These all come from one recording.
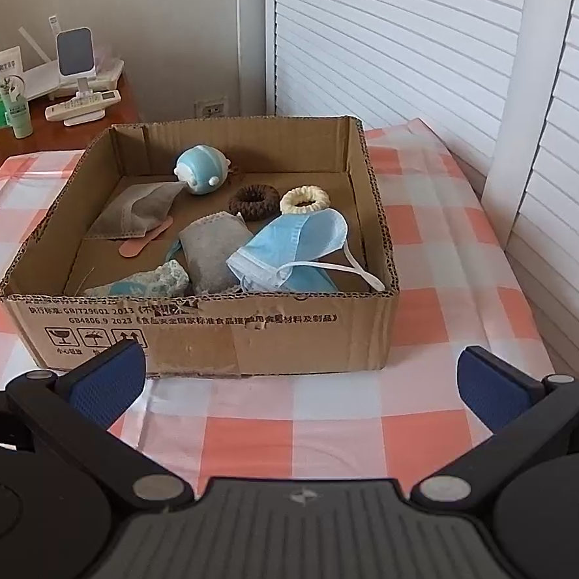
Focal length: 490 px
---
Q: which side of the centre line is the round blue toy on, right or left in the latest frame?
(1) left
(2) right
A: 1
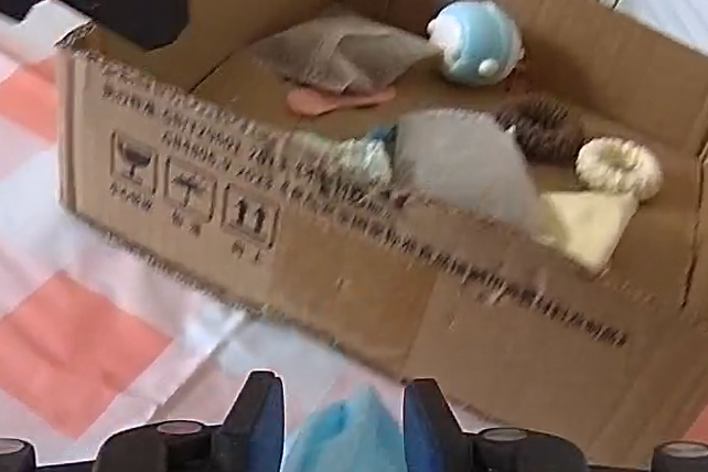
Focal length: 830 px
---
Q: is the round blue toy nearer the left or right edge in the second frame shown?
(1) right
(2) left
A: 1
